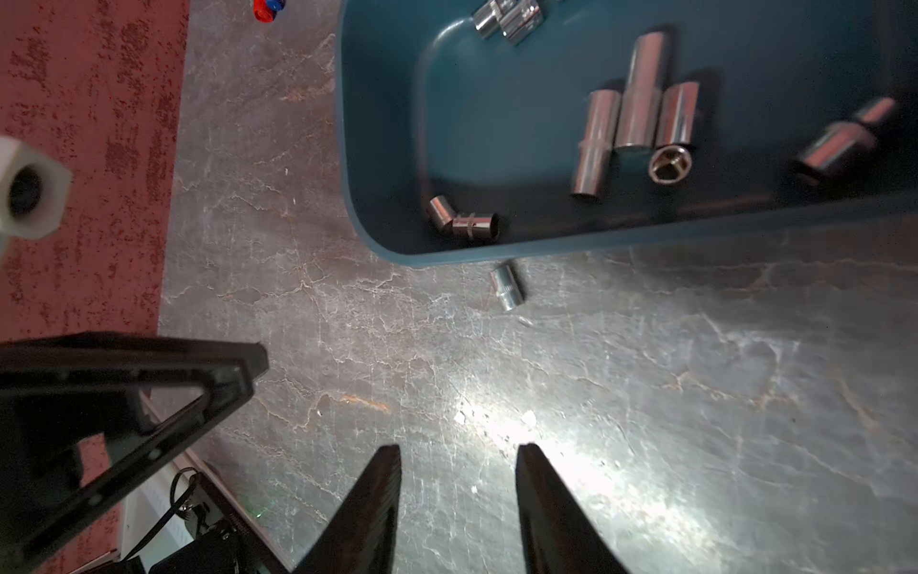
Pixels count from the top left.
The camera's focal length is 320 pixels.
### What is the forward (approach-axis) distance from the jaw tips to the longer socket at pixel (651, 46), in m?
0.115 metres.

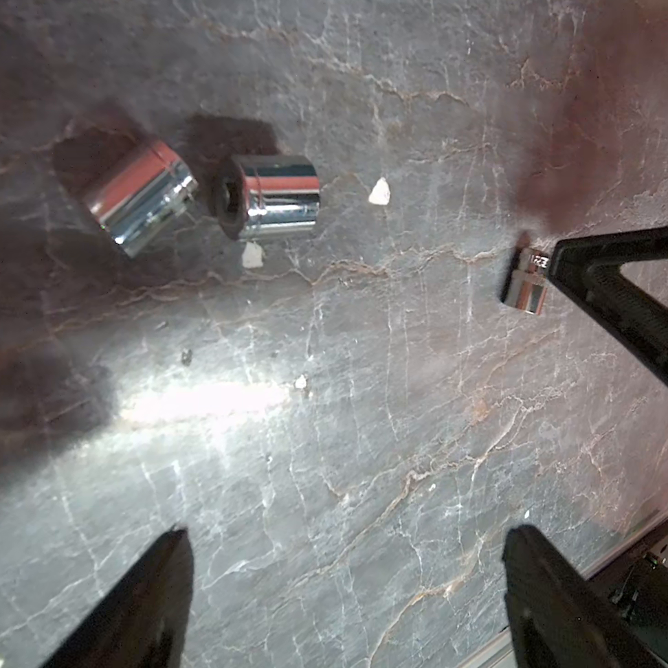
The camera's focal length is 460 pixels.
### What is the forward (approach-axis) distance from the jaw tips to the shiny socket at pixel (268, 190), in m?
0.045 metres.

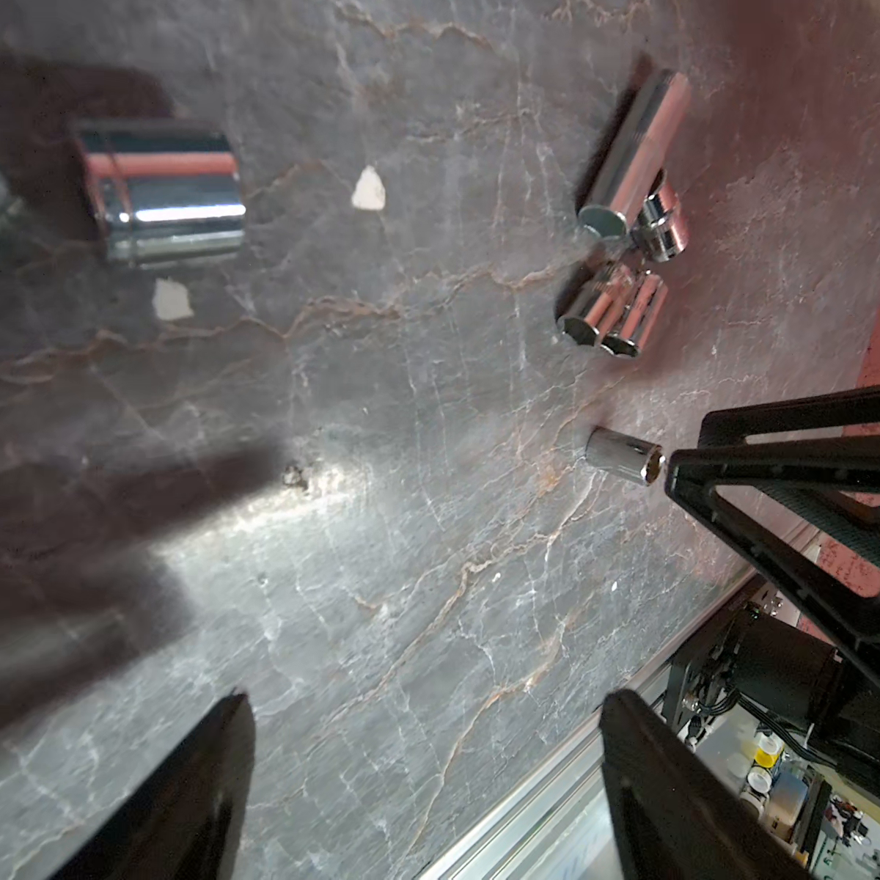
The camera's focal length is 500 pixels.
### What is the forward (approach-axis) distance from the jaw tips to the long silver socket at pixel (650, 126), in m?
0.114 metres.

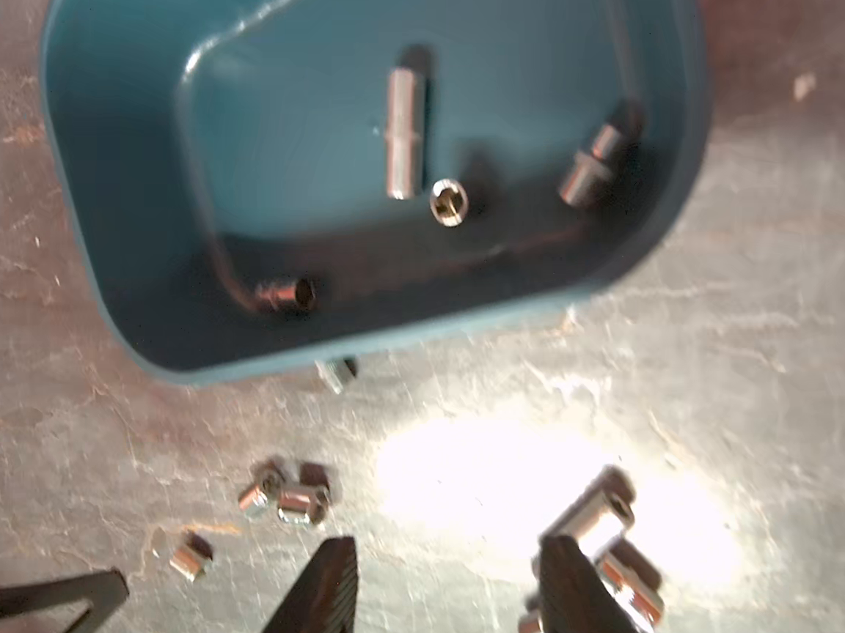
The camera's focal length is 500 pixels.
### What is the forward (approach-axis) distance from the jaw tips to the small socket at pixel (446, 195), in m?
0.126 metres.

